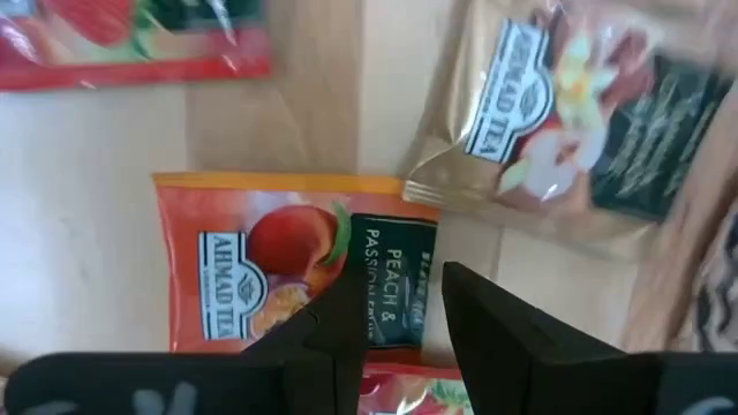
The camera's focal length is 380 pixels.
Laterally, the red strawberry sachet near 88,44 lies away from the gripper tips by 7.9 centimetres left.
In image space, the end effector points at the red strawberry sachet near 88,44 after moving up.
